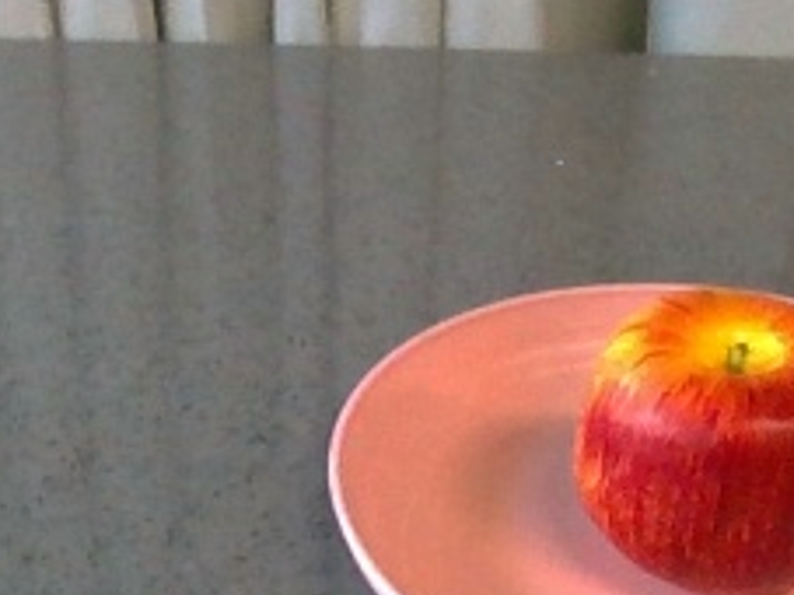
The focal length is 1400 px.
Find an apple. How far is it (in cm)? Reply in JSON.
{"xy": [732, 446], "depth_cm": 30.0}
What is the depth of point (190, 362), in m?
0.44
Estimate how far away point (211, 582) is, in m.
0.34
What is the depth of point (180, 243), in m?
0.52
